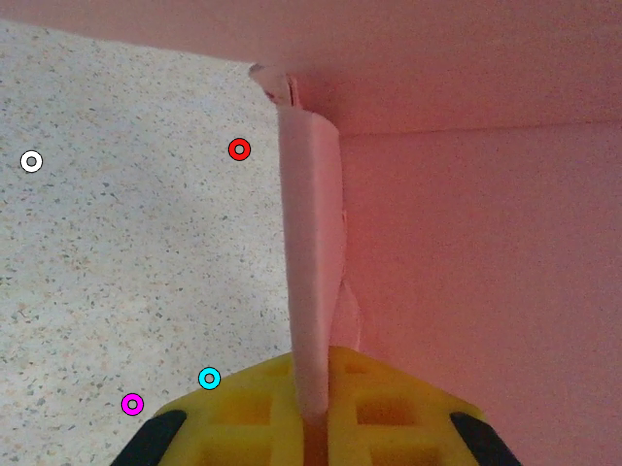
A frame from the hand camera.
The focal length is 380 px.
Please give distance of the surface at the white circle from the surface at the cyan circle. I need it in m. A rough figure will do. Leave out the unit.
0.19
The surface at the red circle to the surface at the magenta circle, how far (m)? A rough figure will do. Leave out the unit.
0.28
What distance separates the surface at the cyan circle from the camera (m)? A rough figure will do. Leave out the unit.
0.28
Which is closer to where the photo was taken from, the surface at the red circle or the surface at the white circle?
surface at the white circle
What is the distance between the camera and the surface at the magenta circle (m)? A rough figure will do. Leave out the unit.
0.23
